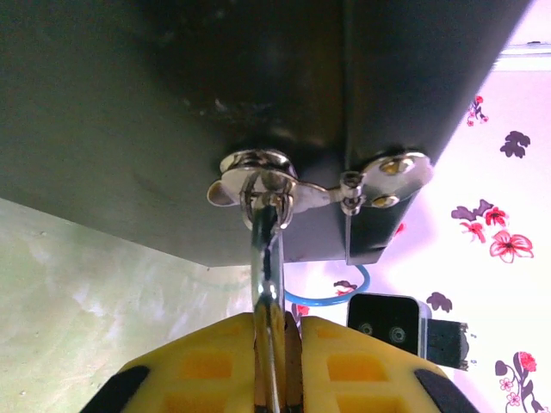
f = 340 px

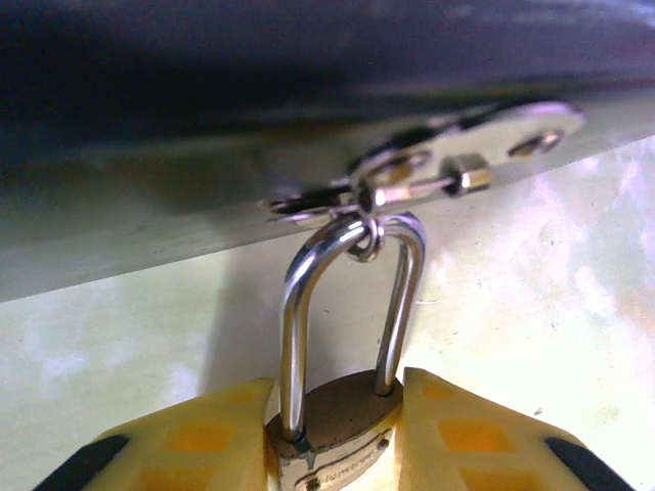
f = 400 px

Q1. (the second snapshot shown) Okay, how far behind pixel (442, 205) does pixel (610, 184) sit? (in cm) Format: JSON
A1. {"value_cm": 4.4}

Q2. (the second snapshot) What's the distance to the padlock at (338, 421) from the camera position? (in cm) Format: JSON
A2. {"value_cm": 7.7}

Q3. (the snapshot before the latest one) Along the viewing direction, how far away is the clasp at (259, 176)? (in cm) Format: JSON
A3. {"value_cm": 6.7}

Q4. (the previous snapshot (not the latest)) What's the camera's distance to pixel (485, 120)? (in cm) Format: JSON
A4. {"value_cm": 66.5}

